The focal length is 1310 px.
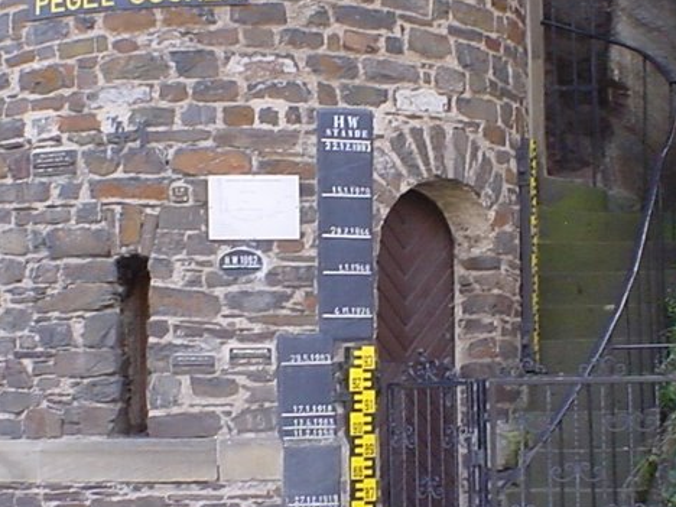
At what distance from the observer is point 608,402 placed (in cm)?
801

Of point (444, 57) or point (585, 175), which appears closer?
point (444, 57)

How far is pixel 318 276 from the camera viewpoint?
7023 mm

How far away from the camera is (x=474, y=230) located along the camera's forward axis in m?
7.86

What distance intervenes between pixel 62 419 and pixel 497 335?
8.62 feet

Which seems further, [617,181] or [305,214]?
[617,181]

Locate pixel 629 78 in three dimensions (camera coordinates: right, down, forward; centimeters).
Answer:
(235, -141, 1059)

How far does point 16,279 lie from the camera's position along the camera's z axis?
727cm

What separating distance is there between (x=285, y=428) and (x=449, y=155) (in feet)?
6.13

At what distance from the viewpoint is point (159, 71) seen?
711cm

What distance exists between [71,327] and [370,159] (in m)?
1.87

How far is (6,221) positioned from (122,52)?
1158 millimetres

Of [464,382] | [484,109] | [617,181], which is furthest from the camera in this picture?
[617,181]

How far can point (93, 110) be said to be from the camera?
282 inches

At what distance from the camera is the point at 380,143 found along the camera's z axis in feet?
23.8

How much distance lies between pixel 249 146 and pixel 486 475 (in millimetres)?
2152

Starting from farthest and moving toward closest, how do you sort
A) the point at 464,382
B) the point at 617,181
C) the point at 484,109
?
the point at 617,181 > the point at 484,109 > the point at 464,382

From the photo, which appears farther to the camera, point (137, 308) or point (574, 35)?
point (574, 35)

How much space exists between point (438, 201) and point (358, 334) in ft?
3.89

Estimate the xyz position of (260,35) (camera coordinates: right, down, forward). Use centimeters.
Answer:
(-42, -118, 713)

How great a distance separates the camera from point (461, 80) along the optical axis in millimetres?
7672

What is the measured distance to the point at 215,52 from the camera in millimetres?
7102

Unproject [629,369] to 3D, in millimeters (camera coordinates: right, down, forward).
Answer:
(1936, 769, 8659)
